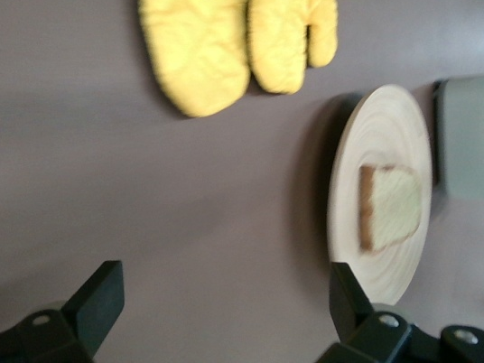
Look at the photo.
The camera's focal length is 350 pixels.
Right now, the bread near (391, 189) is 36.7 cm from the gripper tips.
Measured sideways from the fingers, the position of the plate near (385, 130) is 20.1 cm to the right.
Looking down the gripper's axis, the fingertips are behind the plate near (385, 130) by 33.3 cm.
